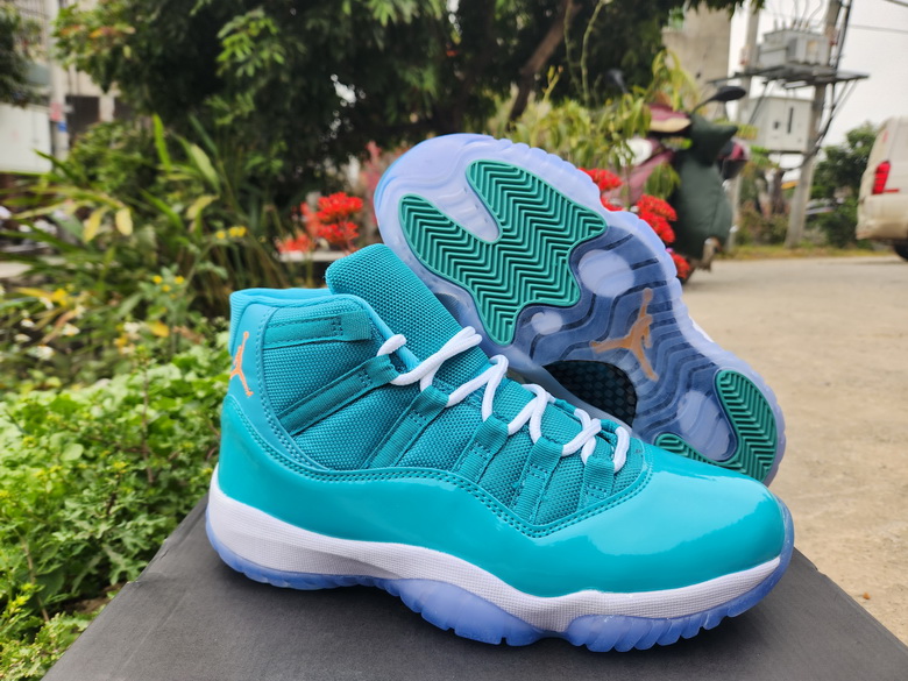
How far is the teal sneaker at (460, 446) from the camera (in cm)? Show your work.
Opposite edges: (224, 395), (791, 549)
Physical span across the line of sight: about 28.7 cm
Span in the image = sqrt((791 - 224)^2 + (549 - 395)^2) = 588 px
Focal length: about 600 px
Depth = focal length * physical span / span in the image = 600 * 28.7 / 588 = 29.3 cm
